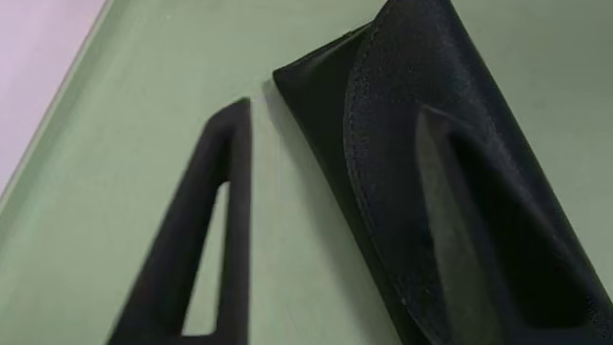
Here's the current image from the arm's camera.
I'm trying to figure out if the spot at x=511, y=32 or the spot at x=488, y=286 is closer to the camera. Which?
The spot at x=488, y=286 sits closer.
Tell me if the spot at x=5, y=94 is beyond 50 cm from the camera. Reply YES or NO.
NO.
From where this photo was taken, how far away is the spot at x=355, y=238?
It's roughly 25.5 cm from the lens.
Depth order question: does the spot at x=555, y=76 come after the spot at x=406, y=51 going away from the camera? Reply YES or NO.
YES.
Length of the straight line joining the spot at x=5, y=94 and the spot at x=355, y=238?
Just about 15.4 cm.
